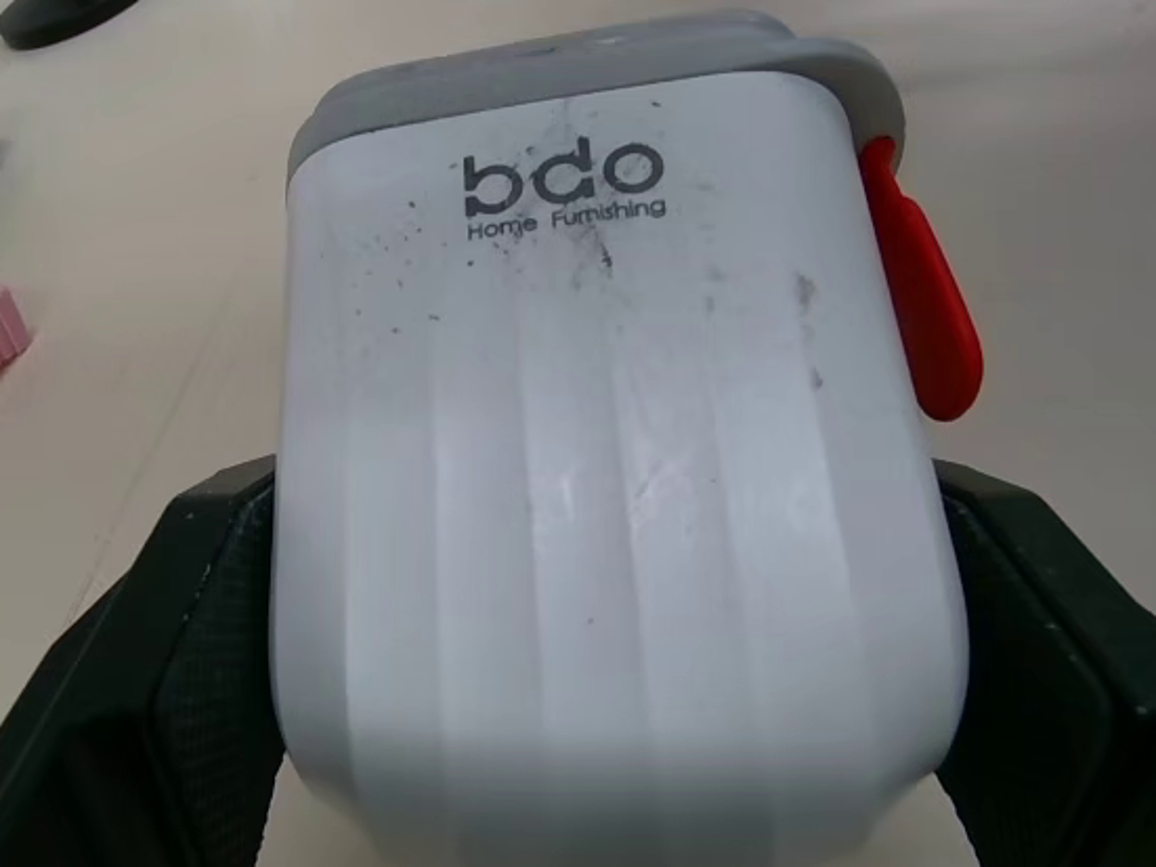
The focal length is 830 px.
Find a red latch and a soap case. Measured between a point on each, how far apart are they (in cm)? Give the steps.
Red latch: at (917, 301), depth ≈ 9.4 cm
Soap case: at (609, 513), depth ≈ 6.7 cm
Gap in the image plane ≈ 4.4 cm
Depth gap = 9.4 − 6.7 = 2.7 cm
Total distance = √(gap in the image plane² + depth gap²) = √(4.4² + 2.7²) = 5.2 cm
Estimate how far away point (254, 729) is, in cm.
7.2
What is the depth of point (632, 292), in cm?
7.4
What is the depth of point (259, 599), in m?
0.075
